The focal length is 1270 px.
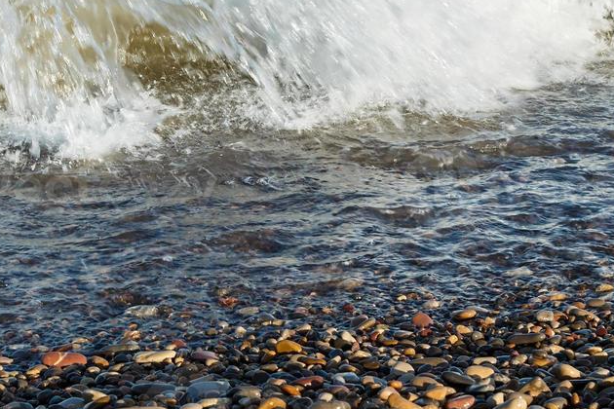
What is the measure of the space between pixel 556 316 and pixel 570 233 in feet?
2.72

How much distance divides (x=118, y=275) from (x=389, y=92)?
8.47ft

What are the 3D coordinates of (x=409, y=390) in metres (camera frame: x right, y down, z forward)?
(0.32, 0.58, 3.92)

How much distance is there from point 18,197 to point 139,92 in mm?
1484

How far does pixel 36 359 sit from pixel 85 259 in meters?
0.90

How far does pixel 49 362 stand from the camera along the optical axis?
13.8ft

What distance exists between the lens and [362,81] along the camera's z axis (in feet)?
23.5

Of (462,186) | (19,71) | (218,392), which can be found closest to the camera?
(218,392)

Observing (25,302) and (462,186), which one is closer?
(25,302)

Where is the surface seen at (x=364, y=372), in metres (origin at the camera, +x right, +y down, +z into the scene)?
(0.19, 0.55, 4.12)

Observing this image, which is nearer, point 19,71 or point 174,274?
point 174,274

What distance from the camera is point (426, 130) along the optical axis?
21.6ft

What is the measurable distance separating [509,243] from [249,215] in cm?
114

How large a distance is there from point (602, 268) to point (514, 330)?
27.3 inches

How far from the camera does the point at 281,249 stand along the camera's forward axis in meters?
5.19

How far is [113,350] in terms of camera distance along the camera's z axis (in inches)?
170

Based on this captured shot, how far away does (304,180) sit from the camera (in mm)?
5964

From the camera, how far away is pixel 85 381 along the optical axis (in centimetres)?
407

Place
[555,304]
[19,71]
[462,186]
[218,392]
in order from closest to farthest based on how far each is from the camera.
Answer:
[218,392], [555,304], [462,186], [19,71]

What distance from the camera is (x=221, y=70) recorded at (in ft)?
24.4

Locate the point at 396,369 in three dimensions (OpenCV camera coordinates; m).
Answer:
(0.29, 0.53, 4.08)

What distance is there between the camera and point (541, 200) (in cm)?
562
